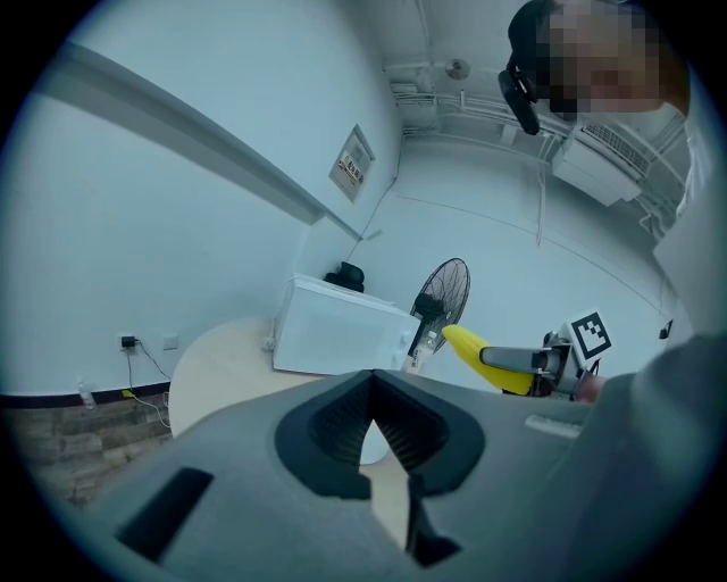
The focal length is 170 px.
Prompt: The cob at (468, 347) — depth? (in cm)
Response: 22.8 centimetres

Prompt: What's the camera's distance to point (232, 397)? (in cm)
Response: 27.5 centimetres

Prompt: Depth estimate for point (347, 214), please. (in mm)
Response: 1473 millimetres

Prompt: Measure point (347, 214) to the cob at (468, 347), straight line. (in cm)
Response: 149.9 centimetres

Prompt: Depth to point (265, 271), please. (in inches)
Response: 44.0 inches

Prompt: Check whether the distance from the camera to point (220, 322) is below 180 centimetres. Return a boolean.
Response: true

